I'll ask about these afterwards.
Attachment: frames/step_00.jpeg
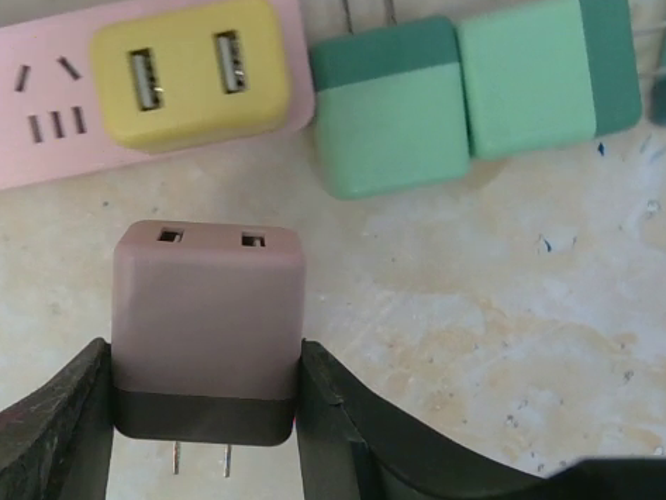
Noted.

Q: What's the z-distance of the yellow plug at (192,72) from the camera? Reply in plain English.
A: Depth: 4.8 in.
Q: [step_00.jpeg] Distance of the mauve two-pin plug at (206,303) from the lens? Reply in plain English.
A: The camera is 4.7 in from the mauve two-pin plug at (206,303).
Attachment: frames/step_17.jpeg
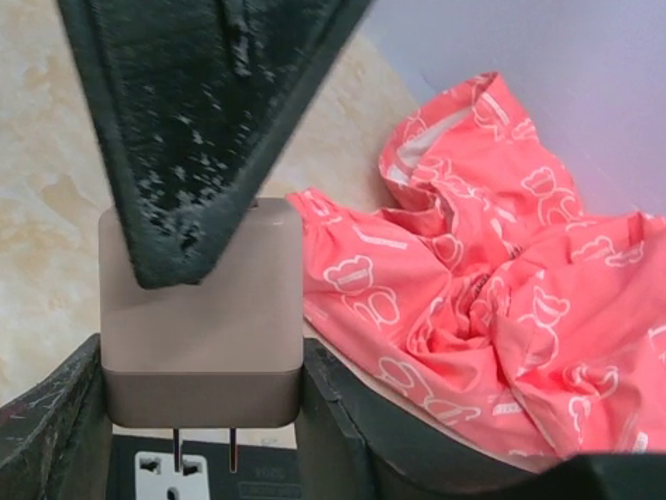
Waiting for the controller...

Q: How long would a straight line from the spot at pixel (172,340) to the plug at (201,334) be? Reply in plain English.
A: About 0.2 in apart.
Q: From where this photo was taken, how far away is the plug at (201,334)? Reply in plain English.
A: The depth is 4.6 in.
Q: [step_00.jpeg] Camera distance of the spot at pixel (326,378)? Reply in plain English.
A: Maybe 4.6 in.
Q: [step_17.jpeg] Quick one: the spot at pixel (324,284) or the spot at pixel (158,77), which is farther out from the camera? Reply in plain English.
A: The spot at pixel (324,284), by depth.
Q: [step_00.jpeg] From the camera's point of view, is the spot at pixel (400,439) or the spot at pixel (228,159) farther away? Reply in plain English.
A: That's the spot at pixel (228,159).
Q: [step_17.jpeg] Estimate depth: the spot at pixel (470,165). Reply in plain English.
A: That's 23.6 in.
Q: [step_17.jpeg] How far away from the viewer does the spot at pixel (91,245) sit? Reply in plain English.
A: Roughly 13.5 in.
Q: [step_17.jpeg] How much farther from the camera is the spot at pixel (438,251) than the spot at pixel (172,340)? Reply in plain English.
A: 12.7 in behind.
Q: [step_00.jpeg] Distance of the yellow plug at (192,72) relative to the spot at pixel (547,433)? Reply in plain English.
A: Just about 6.8 in.
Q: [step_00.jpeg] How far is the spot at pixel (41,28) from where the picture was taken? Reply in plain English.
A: Estimated at 6.2 in.
